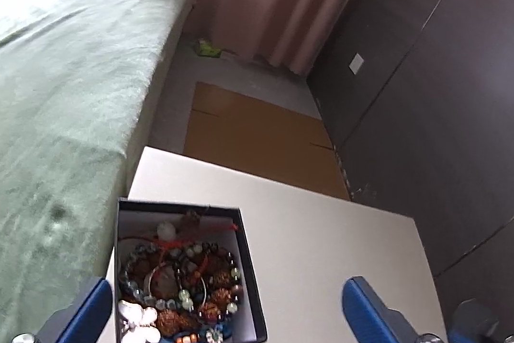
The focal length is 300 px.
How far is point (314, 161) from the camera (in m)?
1.21
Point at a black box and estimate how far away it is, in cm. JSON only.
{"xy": [252, 323], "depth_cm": 20.6}
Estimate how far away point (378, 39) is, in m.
1.05
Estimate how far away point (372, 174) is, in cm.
102.7
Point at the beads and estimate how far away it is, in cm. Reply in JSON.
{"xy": [181, 284], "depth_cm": 22.9}
